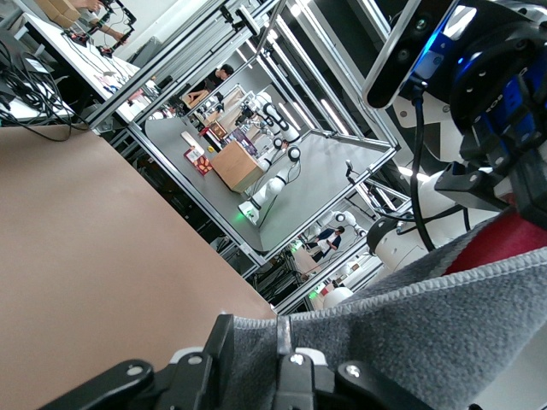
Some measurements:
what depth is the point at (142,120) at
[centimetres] Looks like 207.1 centimetres.
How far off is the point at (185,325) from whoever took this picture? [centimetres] It's roughly 88.8 centimetres from the lens.
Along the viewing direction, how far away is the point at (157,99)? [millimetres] The camera is 2131 millimetres from the point at (157,99).
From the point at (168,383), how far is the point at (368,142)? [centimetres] roughly 235.9 centimetres
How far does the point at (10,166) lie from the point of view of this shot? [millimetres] It's about 753 millimetres away.
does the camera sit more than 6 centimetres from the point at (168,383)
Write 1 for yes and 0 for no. 1
